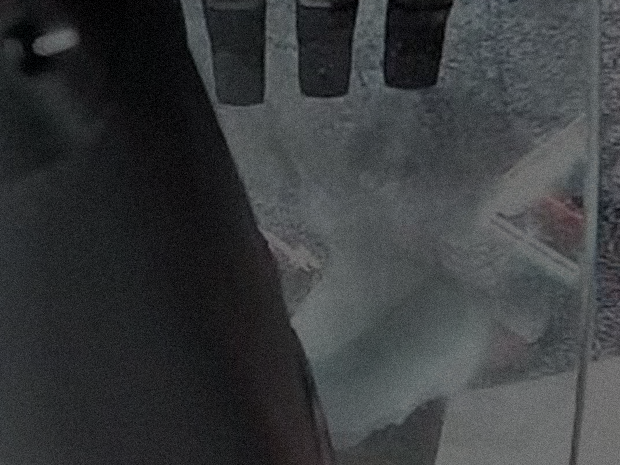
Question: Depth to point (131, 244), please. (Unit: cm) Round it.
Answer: 7 cm.

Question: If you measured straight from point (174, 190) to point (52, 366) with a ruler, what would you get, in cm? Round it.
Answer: 2 cm.

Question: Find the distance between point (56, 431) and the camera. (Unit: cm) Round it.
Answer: 8 cm.

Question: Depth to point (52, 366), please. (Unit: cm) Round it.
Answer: 7 cm.

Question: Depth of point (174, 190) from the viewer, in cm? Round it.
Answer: 7 cm.

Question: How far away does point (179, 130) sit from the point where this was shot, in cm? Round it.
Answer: 7 cm.

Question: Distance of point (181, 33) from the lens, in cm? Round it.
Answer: 7 cm.

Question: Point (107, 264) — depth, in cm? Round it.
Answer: 7 cm.

